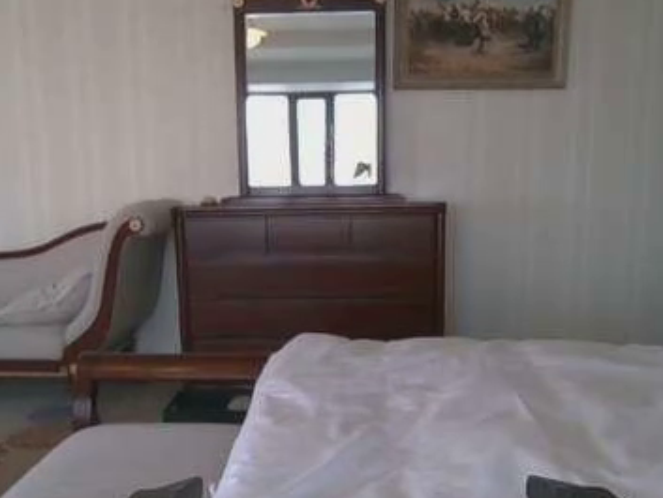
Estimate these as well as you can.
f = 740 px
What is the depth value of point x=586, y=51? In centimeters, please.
360.0 centimeters
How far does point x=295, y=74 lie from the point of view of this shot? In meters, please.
3.592 meters
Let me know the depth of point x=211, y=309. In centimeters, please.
323.2 centimeters
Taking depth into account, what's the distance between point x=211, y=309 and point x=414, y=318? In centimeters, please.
88.6 centimeters
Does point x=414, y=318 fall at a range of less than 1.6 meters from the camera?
No
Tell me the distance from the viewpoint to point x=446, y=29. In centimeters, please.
358.6 centimeters
